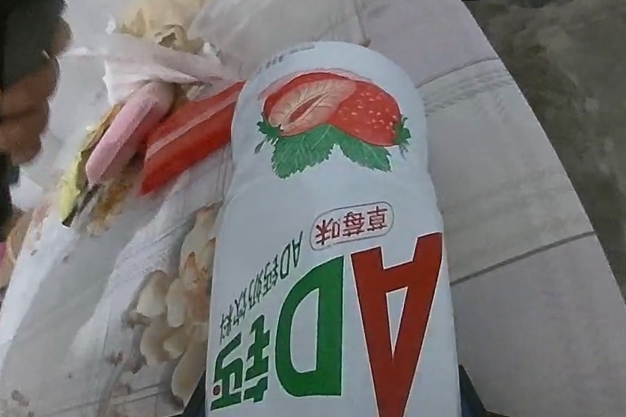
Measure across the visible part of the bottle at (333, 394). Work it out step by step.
Real size ≈ 5.5 cm
Opposite edges: (206, 394), (461, 394)
Size in pixels = 461 - 206 = 255 px
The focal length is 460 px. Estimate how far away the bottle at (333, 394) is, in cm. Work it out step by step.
Distance = focal length · real size / size in pixels = 460 · 5.5 / 255 = 9.9 cm
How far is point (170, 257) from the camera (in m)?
0.266
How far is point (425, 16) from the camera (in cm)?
23.5
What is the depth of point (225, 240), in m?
0.116
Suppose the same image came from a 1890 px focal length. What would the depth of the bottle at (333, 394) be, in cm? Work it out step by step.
Distance = focal length · real size / size in pixels = 1890 · 5.5 / 255 = 40.8 cm
